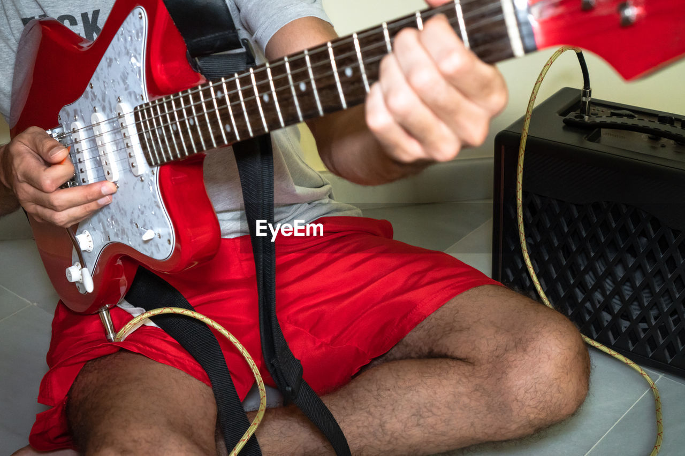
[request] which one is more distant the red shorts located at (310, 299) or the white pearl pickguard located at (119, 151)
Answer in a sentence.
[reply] In terms of distance to the camera, between the red shorts located at (310, 299) and the white pearl pickguard located at (119, 151) the larger belongs to the red shorts.
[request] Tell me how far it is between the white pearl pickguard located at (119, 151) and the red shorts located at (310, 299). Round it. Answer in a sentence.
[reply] The real-world distance between the white pearl pickguard located at (119, 151) and the red shorts located at (310, 299) is approximately 31cm.
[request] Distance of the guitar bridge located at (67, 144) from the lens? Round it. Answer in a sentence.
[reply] The distance between the lens and the guitar bridge located at (67, 144) is 106cm.
